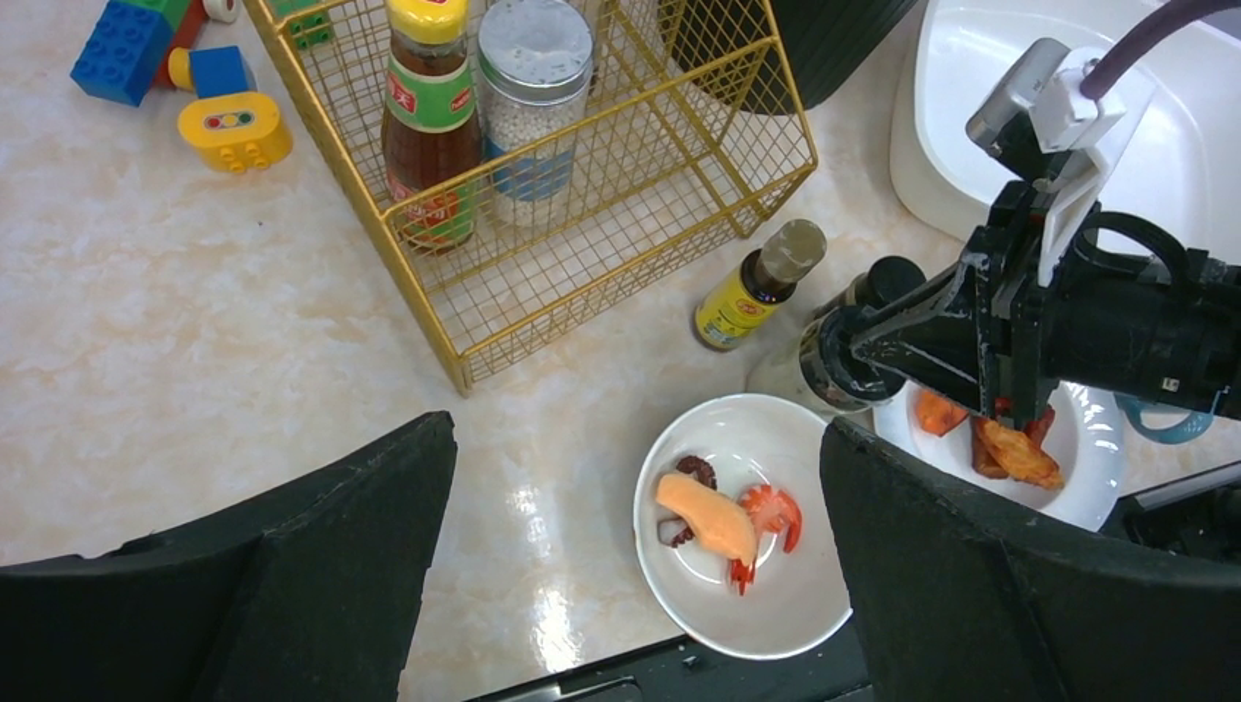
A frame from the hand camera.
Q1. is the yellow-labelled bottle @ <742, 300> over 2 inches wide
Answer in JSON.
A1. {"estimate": false}

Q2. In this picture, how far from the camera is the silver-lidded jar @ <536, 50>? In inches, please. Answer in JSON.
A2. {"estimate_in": 11.9}

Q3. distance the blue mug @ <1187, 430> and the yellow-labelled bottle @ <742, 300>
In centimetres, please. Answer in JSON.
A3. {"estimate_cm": 34.0}

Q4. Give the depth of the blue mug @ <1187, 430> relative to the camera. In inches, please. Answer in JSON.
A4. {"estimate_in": 17.4}

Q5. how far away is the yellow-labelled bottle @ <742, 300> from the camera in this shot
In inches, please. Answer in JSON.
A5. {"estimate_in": 15.5}

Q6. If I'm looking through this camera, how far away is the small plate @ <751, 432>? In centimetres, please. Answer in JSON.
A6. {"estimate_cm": 42.8}

